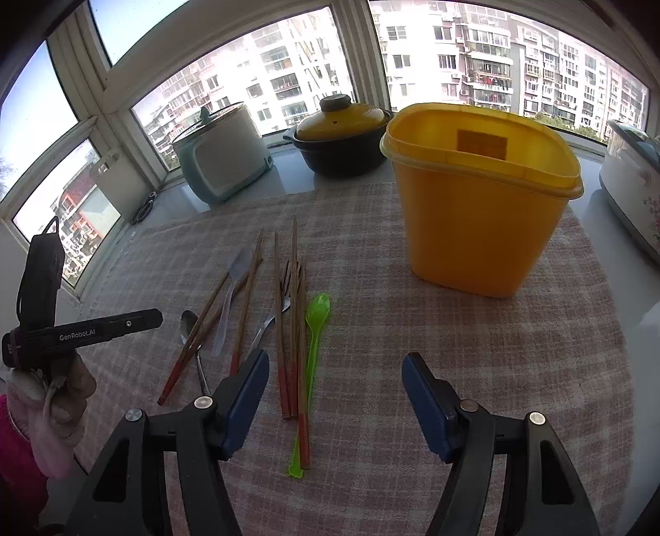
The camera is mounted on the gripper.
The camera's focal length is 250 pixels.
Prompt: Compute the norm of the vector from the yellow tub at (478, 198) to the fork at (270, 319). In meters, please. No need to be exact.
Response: 0.21m

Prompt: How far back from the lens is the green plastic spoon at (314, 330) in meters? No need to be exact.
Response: 0.23m

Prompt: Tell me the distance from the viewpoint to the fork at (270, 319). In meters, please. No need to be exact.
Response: 0.25m

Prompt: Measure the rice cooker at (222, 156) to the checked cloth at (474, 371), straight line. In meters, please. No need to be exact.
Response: 0.47m

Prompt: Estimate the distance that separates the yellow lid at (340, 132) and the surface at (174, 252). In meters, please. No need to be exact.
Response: 0.34m

